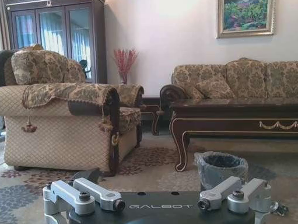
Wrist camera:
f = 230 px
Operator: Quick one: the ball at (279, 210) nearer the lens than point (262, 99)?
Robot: Yep.
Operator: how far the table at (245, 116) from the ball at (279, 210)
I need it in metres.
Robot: About 0.66 m.
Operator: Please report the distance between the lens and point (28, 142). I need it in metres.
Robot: About 1.71 m.
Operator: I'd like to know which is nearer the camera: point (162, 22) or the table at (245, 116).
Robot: The table at (245, 116).
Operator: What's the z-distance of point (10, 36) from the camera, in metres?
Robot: About 3.76 m.
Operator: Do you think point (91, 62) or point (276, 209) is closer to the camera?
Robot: Point (276, 209).
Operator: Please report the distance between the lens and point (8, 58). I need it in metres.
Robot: About 1.70 m.
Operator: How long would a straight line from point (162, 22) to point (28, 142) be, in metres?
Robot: About 2.81 m.
